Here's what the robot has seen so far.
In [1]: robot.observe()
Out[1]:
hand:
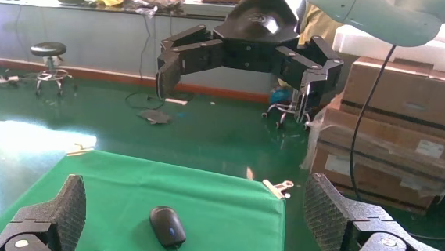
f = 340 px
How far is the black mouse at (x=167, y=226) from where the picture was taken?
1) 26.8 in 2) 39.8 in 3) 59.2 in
1) 26.8 in

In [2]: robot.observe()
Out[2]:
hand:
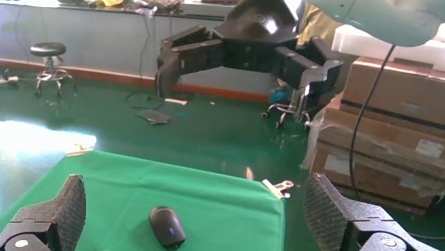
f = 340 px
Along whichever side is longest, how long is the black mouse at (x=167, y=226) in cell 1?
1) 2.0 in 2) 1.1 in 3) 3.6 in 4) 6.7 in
3) 3.6 in

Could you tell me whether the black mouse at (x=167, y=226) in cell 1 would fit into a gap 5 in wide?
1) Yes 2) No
1) Yes

